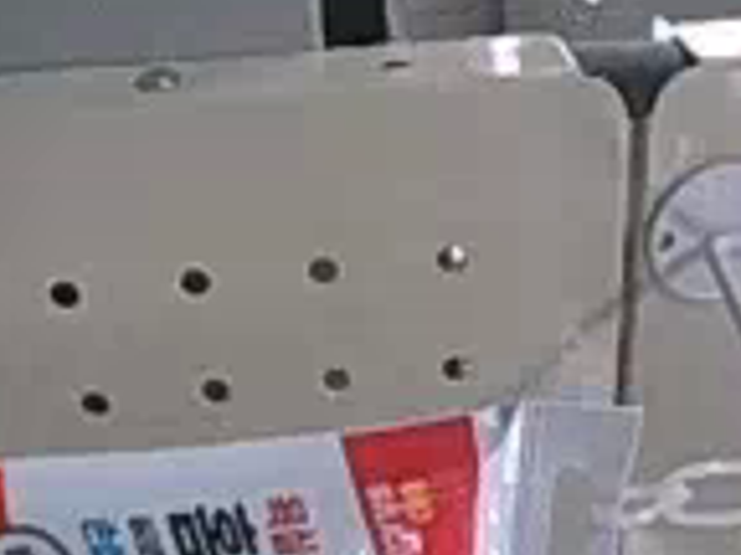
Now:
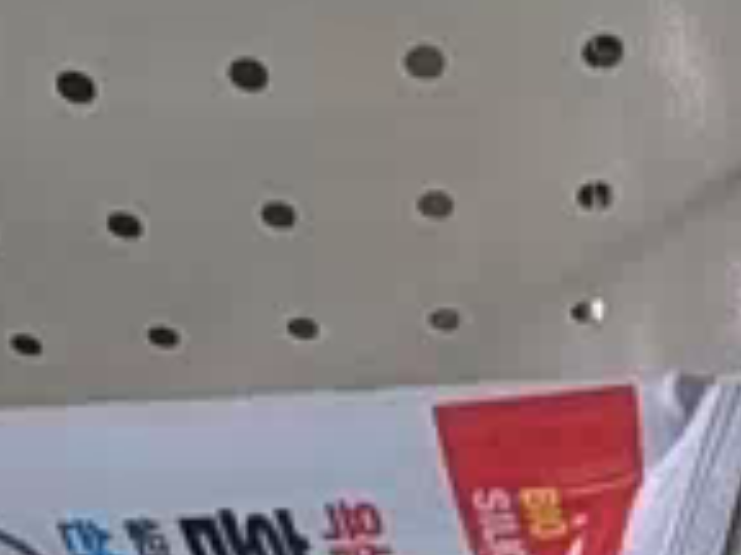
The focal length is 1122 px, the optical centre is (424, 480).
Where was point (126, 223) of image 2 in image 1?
[98, 399]
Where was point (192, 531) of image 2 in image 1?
[176, 524]
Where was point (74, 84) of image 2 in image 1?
[64, 292]
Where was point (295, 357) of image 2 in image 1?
hidden
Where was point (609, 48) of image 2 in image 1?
[457, 257]
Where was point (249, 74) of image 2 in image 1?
[196, 282]
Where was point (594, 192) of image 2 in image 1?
[457, 365]
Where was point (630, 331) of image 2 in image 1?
hidden
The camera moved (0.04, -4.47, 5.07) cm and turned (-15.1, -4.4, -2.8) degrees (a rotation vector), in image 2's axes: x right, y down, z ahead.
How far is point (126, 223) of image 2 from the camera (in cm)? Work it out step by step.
In image 1: (98, 399)
Lens distortion: small
Corrected for the turn = (98, 399) rotated by (15.1, 4.4, 2.8) degrees = (186, 79)
Disparity in y = 79 − 223 = -144 px
Pixels from centre = 79 − 480 = -401 px
Depth = (focal length × move down − pixels from centre × move ahead) / disparity = (1122 × (-4.47) − (-401) × 5.07) / (-144) = (-5015.34 − (-2033.07)) / (-144) = -2982.27 / (-144) = 20.7 cm
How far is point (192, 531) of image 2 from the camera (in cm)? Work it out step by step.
In image 1: (176, 524)
Lens distortion: small
Corrected for the turn = (176, 524) rotated by (15.1, 4.4, 2.8) degrees = (266, 215)
Disparity in y = 215 − 531 = -316 px
Pixels from centre = 215 − 480 = -265 px
Depth = (focal length × move down − pixels from centre × move ahead) / disparity = (1122 × (-4.47) − (-265) × 5.07) / (-316) = (-5015.34 − (-1343.55)) / (-316) = -3671.79 / (-316) = 11.6 cm
